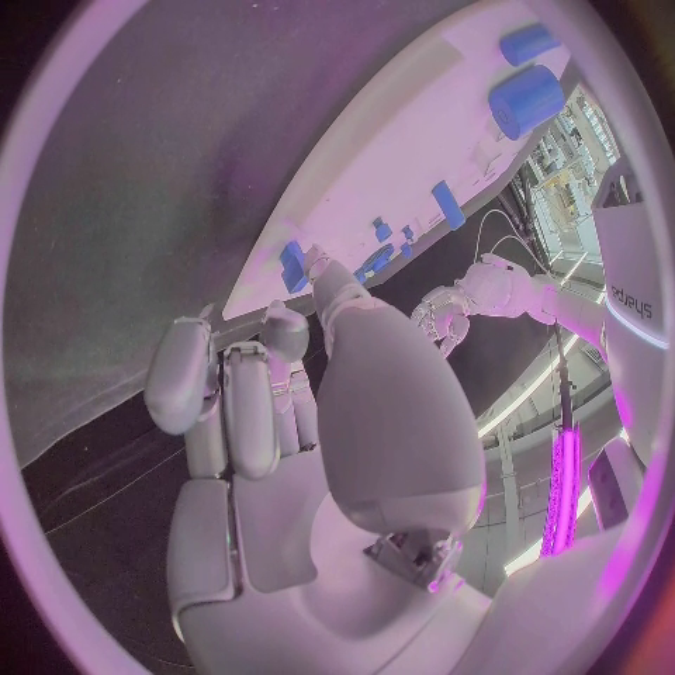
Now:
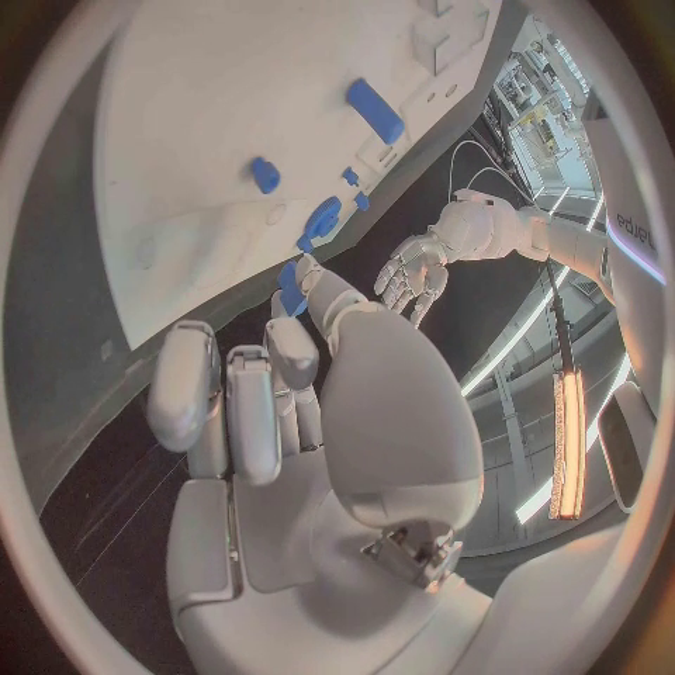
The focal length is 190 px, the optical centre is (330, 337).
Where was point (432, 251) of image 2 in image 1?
[458, 302]
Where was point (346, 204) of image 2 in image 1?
[396, 250]
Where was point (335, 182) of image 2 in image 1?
[396, 233]
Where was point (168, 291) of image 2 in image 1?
[270, 282]
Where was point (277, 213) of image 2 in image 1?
[356, 248]
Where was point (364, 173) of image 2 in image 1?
[415, 230]
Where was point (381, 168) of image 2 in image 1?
[427, 226]
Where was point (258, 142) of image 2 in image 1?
[382, 207]
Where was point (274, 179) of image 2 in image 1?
[386, 235]
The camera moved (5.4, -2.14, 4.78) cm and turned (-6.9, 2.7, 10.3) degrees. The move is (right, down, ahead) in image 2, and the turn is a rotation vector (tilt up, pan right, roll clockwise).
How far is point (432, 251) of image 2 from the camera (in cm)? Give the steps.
Same point in image 1: (458, 302)
Lens distortion: too large to triangulate
Depth ≈ 26.3 cm
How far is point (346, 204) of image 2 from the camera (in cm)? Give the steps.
Same point in image 1: (396, 250)
Lens distortion: too large to triangulate
Depth ≈ 29.5 cm
